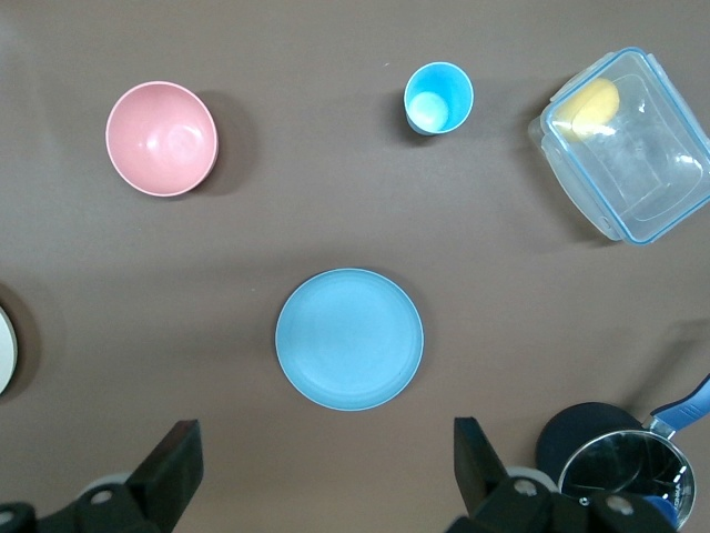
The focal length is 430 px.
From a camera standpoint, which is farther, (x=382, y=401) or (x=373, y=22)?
(x=382, y=401)

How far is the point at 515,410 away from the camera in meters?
0.612

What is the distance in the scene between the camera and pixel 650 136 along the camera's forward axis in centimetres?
50.4

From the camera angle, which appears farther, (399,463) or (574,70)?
(399,463)

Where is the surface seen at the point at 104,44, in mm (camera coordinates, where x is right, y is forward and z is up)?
(-330, 554, 291)

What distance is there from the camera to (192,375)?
0.618 m

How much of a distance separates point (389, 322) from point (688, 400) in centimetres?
37.2

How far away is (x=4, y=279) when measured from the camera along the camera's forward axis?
1.979 feet

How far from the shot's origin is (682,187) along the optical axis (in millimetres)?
508

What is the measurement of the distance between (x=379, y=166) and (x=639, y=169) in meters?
0.313

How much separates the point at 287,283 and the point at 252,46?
12.33 inches

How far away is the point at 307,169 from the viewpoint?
1.873 feet

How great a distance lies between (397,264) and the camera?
587 mm

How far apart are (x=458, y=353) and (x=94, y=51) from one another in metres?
0.632

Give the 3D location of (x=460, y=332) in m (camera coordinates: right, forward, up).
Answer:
(0.144, 0.598, -0.090)

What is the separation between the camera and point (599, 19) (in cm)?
53.2

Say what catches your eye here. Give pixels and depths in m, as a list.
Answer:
- blue plate [350,339]: 0.601 m
- pot [617,466]: 0.588 m

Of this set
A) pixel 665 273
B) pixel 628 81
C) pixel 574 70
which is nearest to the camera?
pixel 628 81
